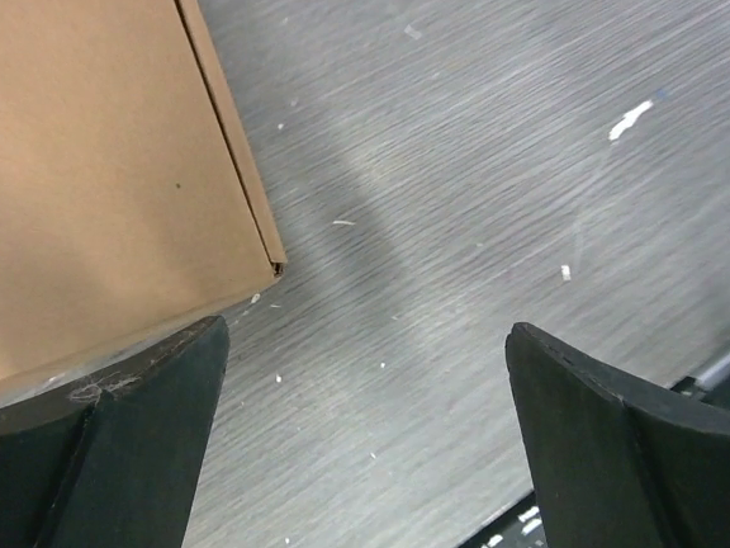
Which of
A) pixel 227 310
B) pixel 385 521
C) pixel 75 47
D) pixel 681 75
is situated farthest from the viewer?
pixel 681 75

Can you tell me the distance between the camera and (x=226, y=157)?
15.2cm

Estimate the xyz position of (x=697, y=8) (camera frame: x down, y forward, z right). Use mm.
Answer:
(-149, 271, 186)

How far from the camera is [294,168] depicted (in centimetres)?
21.9

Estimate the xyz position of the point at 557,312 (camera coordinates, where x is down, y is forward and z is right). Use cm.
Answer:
(2.1, 26.2, 10.2)

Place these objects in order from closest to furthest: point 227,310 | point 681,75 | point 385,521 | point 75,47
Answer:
point 75,47
point 227,310
point 385,521
point 681,75

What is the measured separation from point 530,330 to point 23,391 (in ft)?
0.631

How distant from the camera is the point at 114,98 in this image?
0.142 m

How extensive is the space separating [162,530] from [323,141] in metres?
0.164

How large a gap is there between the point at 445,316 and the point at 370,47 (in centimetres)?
13.1

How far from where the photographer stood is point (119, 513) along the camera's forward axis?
8.8 centimetres

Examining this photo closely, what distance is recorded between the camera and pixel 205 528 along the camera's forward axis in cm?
22.2

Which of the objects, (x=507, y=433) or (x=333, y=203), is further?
(x=507, y=433)

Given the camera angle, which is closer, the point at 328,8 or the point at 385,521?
the point at 328,8

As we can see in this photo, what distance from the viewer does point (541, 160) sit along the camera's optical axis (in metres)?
0.252

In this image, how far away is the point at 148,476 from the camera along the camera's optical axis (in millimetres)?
100

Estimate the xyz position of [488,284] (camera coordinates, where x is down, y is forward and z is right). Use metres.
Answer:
(0.005, 0.250, 0.062)

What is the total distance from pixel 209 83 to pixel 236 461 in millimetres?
160

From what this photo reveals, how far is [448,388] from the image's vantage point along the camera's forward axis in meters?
0.249

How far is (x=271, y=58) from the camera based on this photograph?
0.213 meters

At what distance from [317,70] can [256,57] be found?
0.027 m

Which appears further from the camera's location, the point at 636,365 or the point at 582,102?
the point at 636,365

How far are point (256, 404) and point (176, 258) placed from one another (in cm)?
9.7
